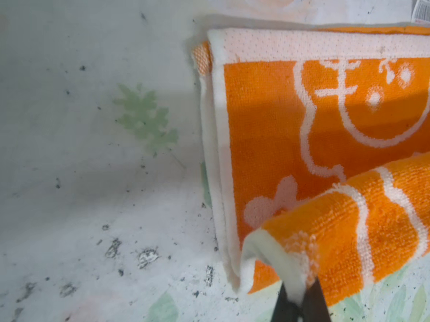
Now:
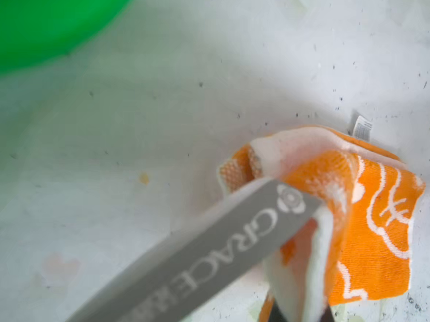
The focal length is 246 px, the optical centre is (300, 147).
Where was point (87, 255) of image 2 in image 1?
[22, 12]
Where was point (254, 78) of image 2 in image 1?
out of view
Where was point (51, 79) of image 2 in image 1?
out of view
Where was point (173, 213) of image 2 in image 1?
out of view
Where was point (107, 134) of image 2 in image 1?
out of view
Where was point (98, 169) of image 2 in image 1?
out of view
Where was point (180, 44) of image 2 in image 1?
out of view
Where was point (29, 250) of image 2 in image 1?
out of view
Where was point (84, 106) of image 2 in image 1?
out of view
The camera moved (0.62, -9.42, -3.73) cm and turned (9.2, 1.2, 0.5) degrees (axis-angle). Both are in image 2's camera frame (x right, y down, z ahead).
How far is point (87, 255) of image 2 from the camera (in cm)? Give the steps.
In image 1: (22, 12)
Lens distortion: small, but non-square pixels can throw off triangulation
Depth: about 14.3 cm
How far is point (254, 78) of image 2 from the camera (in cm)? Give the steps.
In image 1: out of view, so can't triangulate
Depth: about 19.5 cm
